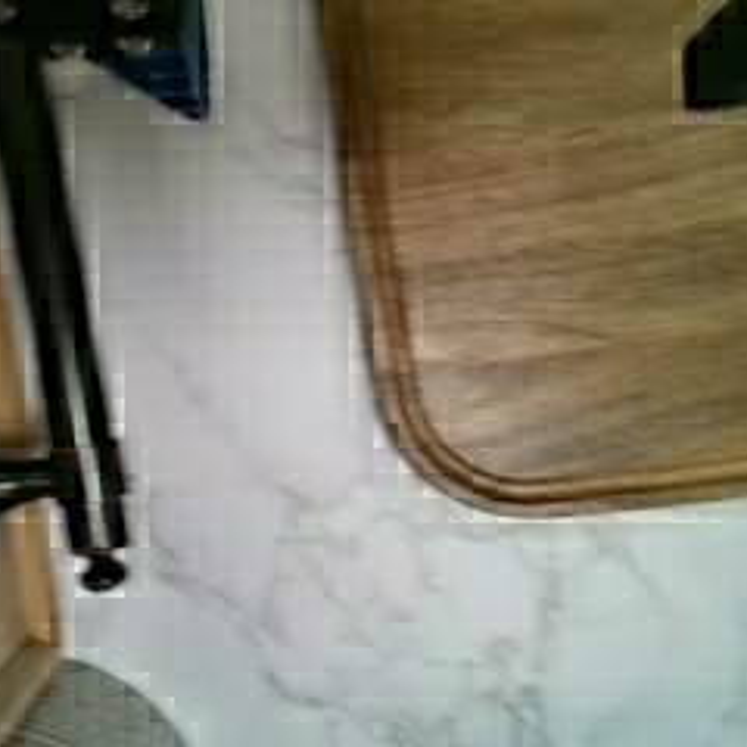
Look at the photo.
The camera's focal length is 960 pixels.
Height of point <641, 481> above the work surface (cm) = 1.5
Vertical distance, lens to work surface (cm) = 39.9
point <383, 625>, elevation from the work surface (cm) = 0.0
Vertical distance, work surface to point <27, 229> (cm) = 9.1
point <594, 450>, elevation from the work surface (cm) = 1.5
